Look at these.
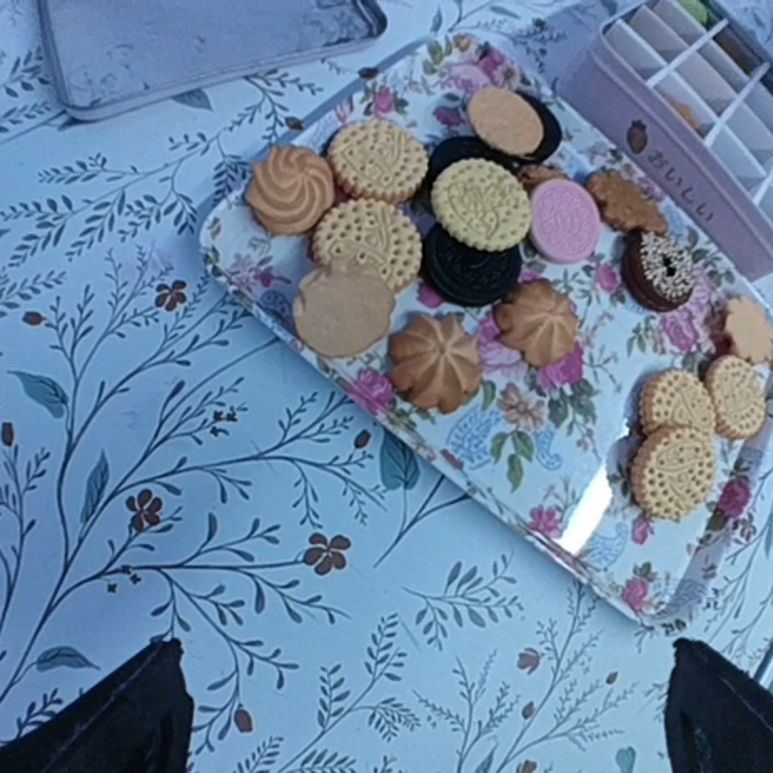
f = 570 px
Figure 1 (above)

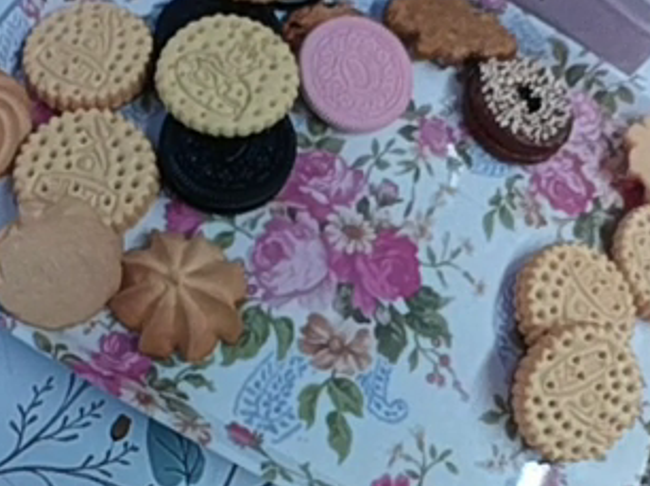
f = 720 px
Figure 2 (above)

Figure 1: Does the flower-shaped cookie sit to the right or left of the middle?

right

